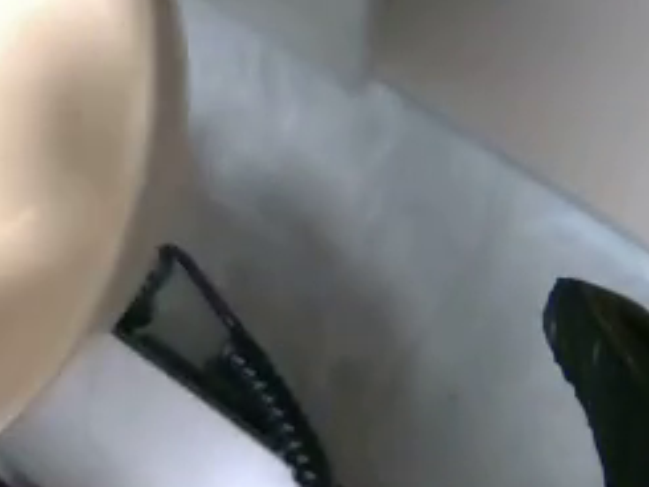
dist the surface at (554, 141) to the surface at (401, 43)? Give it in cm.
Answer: 11.4 cm.
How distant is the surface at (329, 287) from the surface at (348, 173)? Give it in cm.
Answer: 9.0 cm.
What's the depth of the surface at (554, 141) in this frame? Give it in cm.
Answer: 57.7 cm.
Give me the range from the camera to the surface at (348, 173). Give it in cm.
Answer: 69.4 cm.
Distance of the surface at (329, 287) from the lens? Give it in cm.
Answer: 68.2 cm.
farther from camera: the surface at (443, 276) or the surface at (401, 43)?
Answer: The surface at (443, 276).
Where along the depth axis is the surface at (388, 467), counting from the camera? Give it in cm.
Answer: 66.3 cm.
